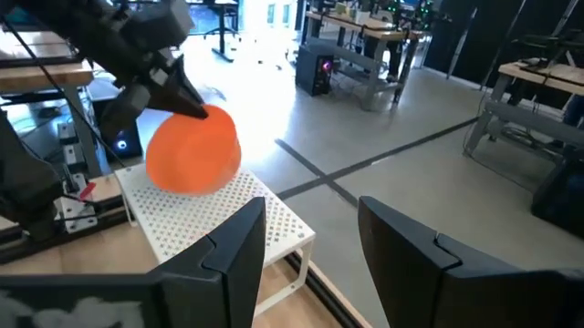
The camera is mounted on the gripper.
distance from fingertips to the orange bowl seen at 193,150: 0.313 m
